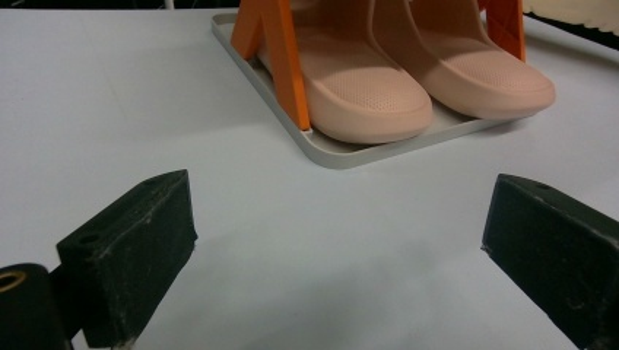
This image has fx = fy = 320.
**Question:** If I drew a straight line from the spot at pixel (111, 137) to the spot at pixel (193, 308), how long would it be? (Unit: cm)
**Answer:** My estimate is 12.9 cm.

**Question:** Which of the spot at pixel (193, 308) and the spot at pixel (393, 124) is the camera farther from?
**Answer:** My answer is the spot at pixel (393, 124).

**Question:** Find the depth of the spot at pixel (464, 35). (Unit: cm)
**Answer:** Close to 29.0 cm.

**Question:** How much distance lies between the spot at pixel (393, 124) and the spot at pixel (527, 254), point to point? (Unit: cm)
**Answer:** approx 12.2 cm

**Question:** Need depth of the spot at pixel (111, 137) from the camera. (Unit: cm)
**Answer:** It's 19.6 cm away.

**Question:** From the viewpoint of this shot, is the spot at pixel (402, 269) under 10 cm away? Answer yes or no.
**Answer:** No.

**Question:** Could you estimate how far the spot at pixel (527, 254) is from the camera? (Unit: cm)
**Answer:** About 7.9 cm.

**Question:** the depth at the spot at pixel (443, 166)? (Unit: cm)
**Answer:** Somewhere near 21.2 cm.

